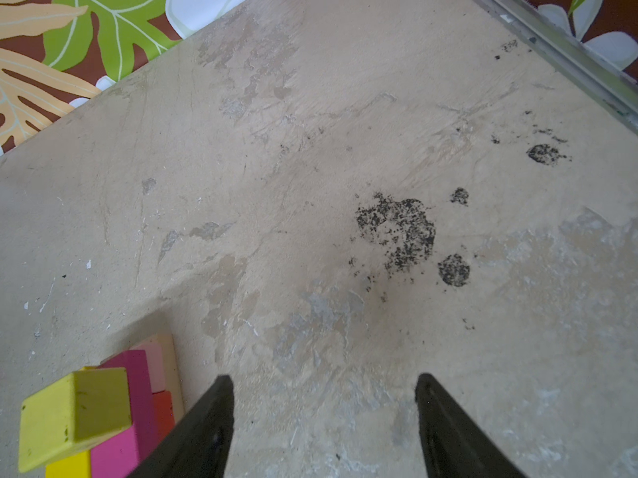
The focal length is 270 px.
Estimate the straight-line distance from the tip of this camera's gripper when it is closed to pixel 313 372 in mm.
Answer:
81

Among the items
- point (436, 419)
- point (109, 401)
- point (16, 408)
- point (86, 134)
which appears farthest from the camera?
point (86, 134)

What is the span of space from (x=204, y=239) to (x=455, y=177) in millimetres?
199

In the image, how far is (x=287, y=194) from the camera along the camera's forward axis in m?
0.22

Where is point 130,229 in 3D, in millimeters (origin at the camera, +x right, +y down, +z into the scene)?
(-174, -8, 253)

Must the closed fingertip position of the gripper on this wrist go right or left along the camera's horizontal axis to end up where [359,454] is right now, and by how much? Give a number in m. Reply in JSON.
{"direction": "right", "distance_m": 0.022}

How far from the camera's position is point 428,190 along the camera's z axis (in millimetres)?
189

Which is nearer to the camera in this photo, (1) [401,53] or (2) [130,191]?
(1) [401,53]

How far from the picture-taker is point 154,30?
13.70 inches

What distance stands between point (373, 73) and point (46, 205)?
1.202 feet

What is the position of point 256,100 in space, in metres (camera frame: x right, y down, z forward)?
(-0.061, -0.128, 0.265)

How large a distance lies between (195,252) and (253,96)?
154 millimetres

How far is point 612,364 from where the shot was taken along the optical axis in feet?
0.44

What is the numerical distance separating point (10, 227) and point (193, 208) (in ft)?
0.78

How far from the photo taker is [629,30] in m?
0.21

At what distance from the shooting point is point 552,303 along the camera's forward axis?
0.15 m

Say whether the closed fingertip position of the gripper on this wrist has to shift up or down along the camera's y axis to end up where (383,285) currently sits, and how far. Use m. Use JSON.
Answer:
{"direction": "up", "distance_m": 0.022}

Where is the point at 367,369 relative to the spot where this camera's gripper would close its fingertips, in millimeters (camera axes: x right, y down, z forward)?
(29, 24, 68)

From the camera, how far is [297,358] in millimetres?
176

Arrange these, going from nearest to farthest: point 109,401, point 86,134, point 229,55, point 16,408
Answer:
1. point 109,401
2. point 16,408
3. point 229,55
4. point 86,134

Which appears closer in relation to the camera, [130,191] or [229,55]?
[130,191]

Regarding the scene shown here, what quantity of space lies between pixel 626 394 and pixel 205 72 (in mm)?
407

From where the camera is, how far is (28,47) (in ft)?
1.04

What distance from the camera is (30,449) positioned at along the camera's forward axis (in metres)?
0.12

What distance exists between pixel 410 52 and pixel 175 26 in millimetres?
311

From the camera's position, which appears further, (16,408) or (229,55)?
(229,55)

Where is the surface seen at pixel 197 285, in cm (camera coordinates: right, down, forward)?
(-9.5, 3.4, 21.3)
